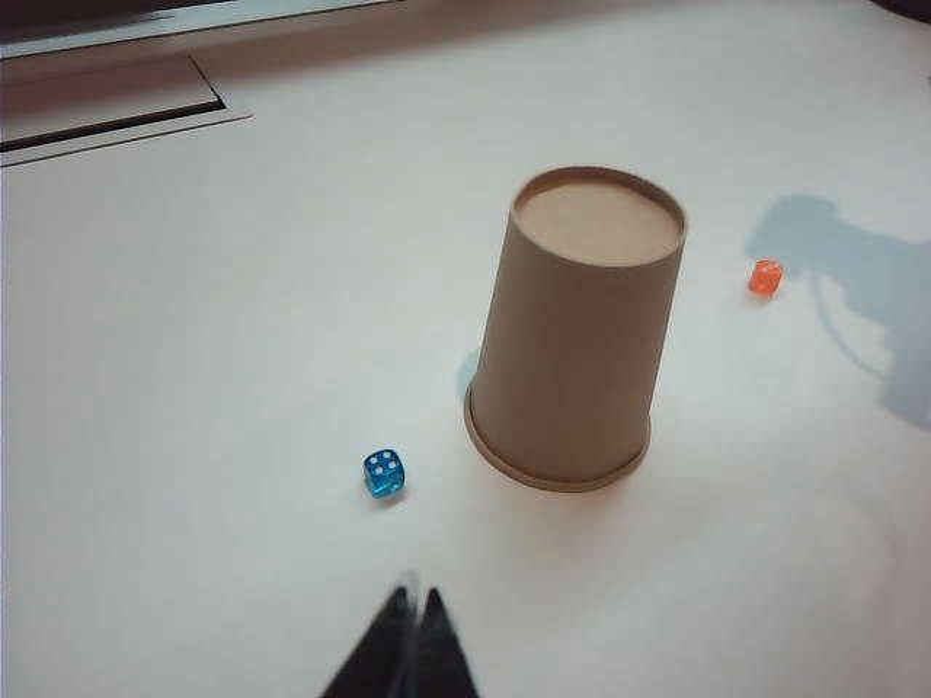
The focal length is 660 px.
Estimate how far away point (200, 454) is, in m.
0.239
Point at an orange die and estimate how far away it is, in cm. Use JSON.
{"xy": [767, 278], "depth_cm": 31.5}
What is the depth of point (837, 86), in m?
0.503
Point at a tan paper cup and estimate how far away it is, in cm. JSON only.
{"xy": [575, 335], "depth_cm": 19.4}
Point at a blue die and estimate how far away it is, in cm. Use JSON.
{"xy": [386, 474], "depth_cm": 22.4}
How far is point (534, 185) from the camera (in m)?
0.208
